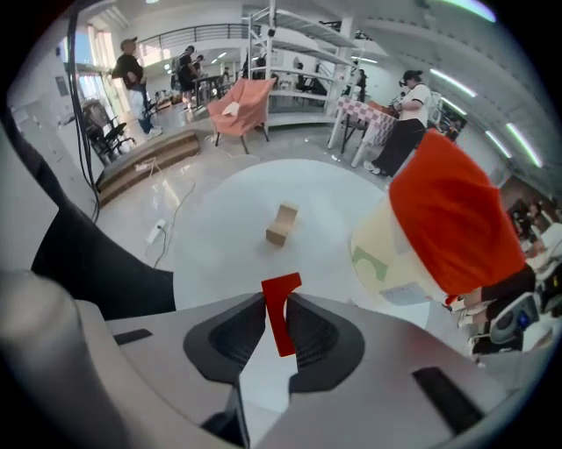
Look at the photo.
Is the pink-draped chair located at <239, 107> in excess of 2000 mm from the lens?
No.
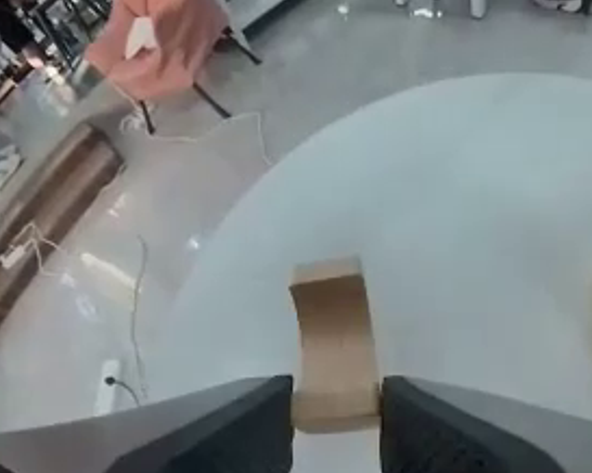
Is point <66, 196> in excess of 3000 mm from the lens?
No.
